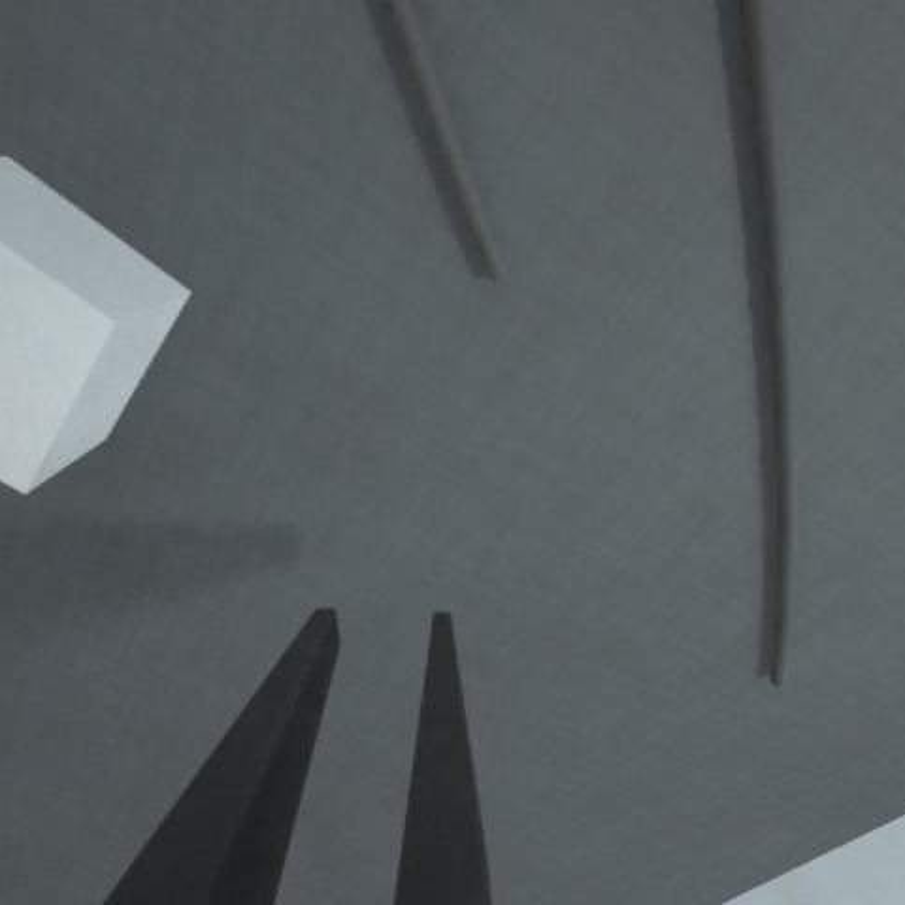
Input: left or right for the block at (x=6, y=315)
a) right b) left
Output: b)
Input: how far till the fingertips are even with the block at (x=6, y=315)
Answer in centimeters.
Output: 1.0 cm
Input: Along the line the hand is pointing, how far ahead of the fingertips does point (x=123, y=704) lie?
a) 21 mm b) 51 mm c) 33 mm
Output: c)
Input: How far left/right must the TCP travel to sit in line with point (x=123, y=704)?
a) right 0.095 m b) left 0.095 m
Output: b)
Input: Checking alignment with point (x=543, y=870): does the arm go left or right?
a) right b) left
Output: a)
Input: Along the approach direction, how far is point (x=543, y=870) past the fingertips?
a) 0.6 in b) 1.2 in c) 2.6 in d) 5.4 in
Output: b)
